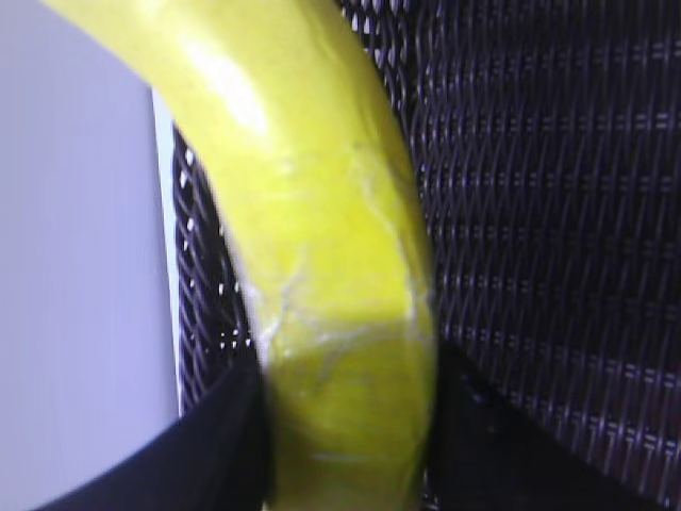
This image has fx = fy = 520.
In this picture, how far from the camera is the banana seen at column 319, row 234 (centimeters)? 8.3cm
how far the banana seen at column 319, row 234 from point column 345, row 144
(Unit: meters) 0.015m
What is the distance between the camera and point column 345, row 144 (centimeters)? 8.0cm
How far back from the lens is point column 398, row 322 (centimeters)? 8.6cm
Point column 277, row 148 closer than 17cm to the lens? Yes
